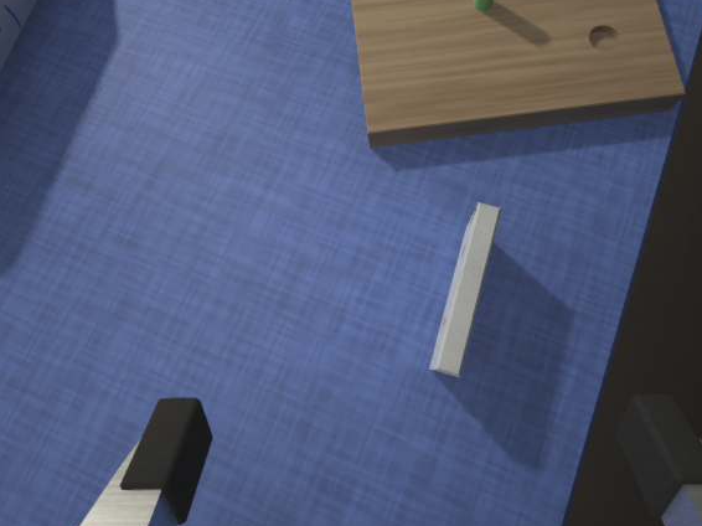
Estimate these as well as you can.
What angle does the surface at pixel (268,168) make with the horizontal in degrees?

0°

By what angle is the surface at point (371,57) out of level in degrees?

0°

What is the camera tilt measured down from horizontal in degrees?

77°

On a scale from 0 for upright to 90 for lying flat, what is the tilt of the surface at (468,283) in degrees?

89°

